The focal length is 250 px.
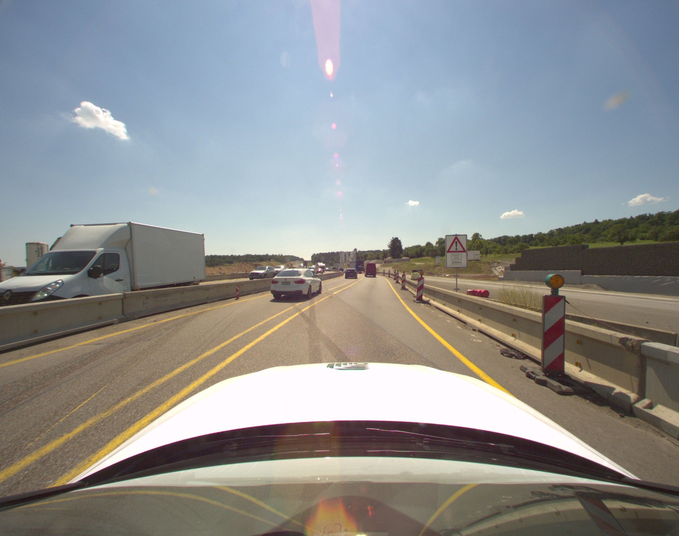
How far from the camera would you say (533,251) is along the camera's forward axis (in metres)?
35.6

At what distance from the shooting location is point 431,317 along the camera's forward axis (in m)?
7.97

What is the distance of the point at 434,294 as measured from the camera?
11.0m

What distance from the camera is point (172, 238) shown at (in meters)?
10.8

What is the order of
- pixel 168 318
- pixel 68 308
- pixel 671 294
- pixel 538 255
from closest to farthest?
pixel 68 308
pixel 168 318
pixel 671 294
pixel 538 255

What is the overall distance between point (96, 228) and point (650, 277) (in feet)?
133

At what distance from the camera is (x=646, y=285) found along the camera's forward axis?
24.0m

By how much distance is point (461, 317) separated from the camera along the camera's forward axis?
24.5 ft

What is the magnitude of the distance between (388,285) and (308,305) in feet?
48.5

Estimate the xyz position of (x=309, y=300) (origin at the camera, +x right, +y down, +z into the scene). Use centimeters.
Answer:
(-164, 156, 1201)

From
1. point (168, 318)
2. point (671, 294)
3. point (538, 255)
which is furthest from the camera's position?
point (538, 255)

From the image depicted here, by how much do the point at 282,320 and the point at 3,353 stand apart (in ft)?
16.9

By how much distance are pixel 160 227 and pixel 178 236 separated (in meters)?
1.10

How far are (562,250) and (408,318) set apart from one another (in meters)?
34.9

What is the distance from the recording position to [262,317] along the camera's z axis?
772 cm

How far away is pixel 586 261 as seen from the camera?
1143 inches

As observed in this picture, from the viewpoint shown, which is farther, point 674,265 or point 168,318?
point 674,265

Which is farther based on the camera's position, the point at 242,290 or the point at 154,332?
the point at 242,290

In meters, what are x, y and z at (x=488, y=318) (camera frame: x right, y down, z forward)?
(3.46, 1.23, 6.09)

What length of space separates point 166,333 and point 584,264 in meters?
39.6

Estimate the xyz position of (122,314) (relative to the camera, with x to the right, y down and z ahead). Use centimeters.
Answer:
(-626, 135, 717)

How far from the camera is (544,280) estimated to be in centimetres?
3371

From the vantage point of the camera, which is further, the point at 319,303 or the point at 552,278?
the point at 552,278
